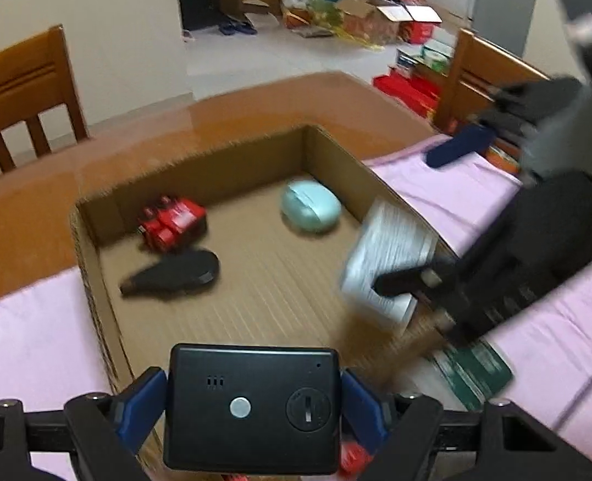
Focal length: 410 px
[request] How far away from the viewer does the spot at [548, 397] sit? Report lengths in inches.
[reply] 11.3
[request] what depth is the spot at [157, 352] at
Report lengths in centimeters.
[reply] 28.7
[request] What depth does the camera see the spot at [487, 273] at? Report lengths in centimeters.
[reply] 14.6
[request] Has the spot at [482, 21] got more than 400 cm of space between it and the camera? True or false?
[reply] false
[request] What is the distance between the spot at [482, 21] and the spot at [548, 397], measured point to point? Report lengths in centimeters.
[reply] 212.7
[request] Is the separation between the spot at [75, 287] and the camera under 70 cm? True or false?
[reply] true
